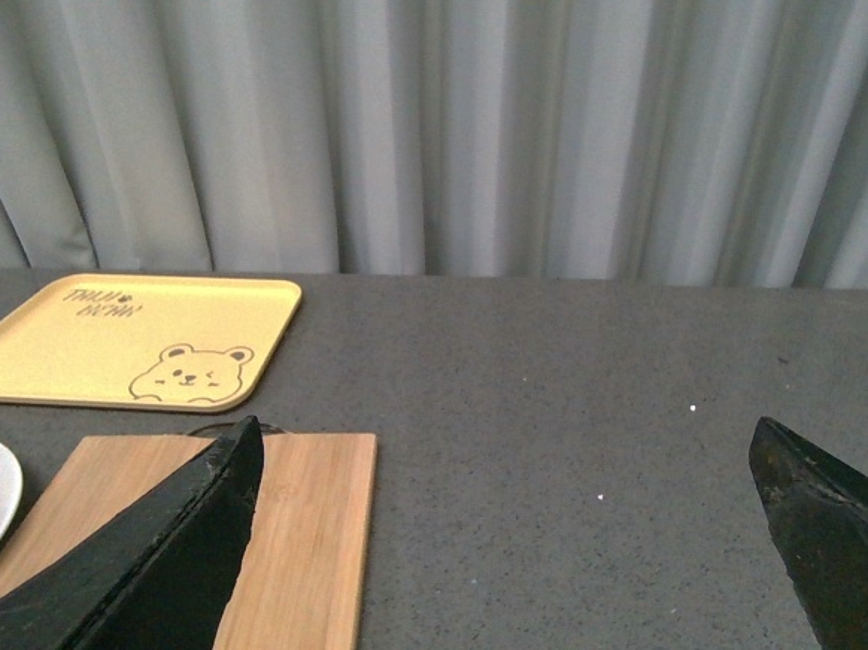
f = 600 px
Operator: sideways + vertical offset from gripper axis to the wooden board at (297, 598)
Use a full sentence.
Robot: It's 0.097 m to the left and 0.263 m down in the gripper's frame.
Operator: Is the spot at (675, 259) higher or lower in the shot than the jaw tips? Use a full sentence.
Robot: The spot at (675, 259) is higher in the shot.
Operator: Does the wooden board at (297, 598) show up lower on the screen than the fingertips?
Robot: Yes.
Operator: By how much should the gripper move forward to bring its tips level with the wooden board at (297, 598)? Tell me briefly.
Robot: About 0.141 m, forward only.
